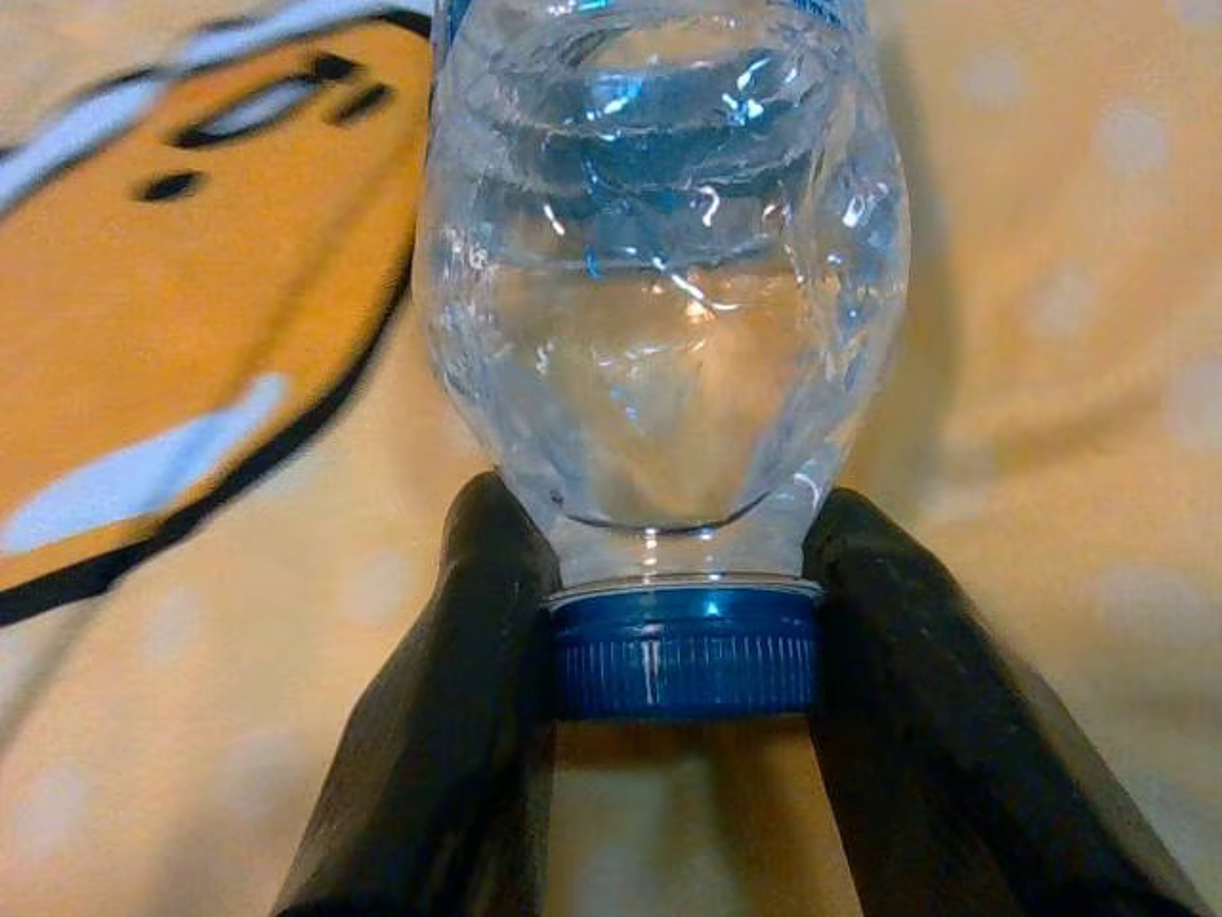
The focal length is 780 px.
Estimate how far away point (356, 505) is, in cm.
10.7
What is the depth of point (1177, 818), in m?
0.075
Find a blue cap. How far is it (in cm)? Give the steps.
Location: (684, 646)
Endpoints: (683, 584), (690, 720)
Span in the image = √((690 − 683)² + (720 − 584)²) = 136 px
Real span ≈ 1.3 cm
Depth = focal length × real span / span in the image = 780 × 1.3 / 136 = 7.5 cm
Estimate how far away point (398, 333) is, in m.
0.120
